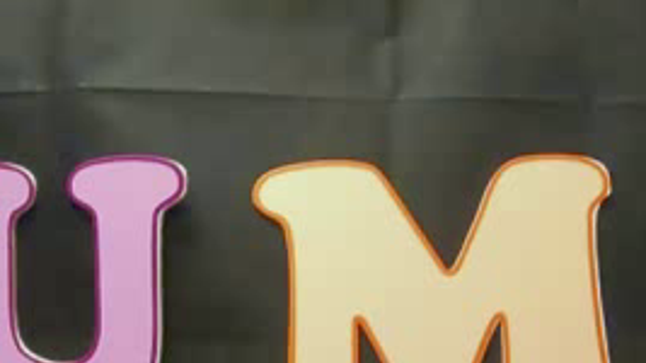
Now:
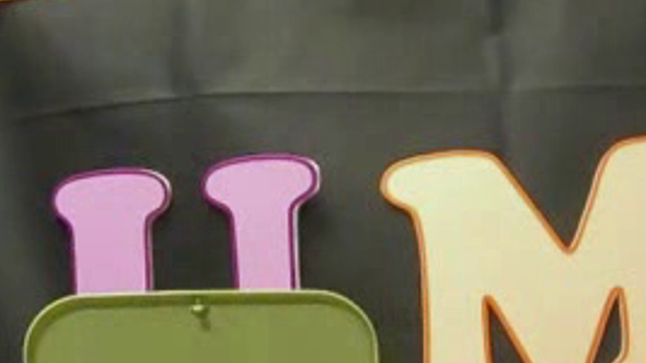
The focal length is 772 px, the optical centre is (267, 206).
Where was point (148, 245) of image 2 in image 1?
[12, 244]
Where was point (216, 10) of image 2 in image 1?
[99, 0]
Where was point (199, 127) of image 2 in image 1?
[71, 122]
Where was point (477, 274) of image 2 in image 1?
[349, 292]
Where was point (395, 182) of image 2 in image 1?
[269, 191]
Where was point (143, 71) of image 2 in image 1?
[20, 61]
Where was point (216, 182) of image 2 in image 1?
[81, 182]
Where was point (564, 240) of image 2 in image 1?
[445, 261]
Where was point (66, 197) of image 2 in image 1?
out of view
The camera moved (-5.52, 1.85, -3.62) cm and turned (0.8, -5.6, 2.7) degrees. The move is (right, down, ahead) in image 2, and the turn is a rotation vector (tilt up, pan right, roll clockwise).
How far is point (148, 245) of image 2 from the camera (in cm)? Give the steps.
Same point in image 1: (12, 244)
Lens distortion: too large to triangulate
Depth by eye ≈ 77.4 cm
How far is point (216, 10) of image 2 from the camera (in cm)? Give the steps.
Same point in image 1: (99, 0)
Lens distortion: too large to triangulate
Depth by eye ≈ 82.0 cm
